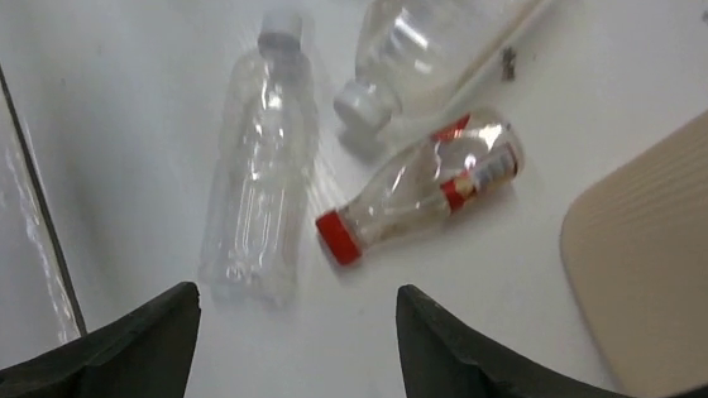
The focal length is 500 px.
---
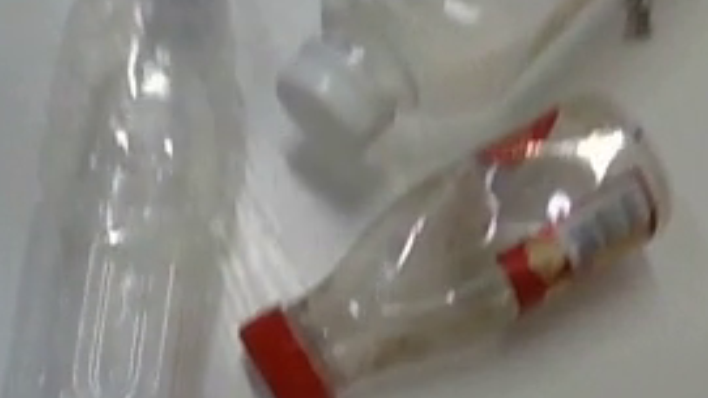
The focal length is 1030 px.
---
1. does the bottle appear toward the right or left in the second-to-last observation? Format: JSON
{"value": "right"}
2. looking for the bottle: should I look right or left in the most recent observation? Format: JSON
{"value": "right"}
